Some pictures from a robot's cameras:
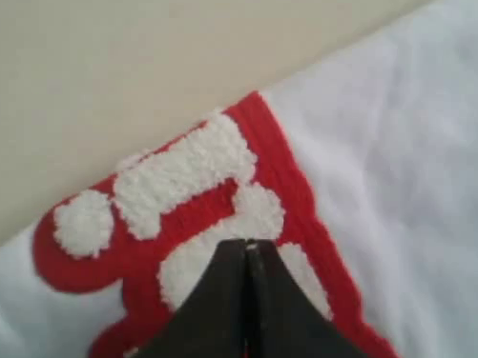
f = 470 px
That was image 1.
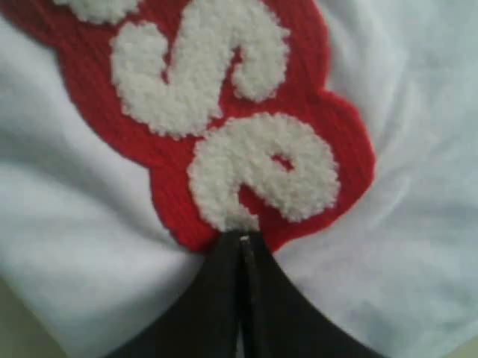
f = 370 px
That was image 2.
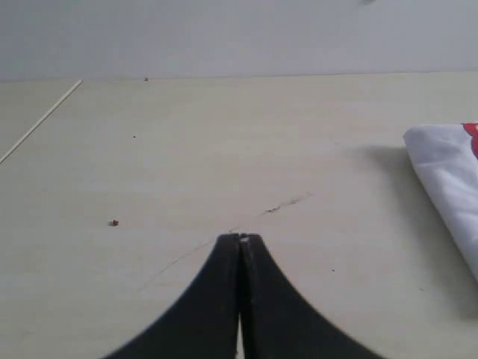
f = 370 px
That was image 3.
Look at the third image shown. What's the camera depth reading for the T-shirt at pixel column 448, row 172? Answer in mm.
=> 377 mm
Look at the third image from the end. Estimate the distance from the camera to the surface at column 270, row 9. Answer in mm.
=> 191 mm
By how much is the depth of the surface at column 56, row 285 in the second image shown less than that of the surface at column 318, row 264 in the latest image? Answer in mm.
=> 225 mm
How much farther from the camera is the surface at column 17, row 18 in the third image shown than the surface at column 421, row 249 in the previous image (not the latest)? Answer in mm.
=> 516 mm
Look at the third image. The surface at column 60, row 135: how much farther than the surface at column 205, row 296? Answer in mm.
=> 460 mm
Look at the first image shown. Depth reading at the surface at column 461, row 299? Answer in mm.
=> 168 mm
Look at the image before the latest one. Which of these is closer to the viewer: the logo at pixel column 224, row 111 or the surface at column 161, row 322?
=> the surface at column 161, row 322
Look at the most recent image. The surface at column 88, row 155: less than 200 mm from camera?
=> nope
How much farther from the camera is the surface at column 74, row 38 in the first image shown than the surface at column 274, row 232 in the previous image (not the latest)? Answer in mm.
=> 81 mm
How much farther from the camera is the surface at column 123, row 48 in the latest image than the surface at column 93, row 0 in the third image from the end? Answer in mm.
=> 466 mm
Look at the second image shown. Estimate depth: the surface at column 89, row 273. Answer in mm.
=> 100 mm
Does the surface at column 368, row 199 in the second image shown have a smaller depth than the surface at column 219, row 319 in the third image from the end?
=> nope
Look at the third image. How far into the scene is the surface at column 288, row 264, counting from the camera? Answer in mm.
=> 325 mm
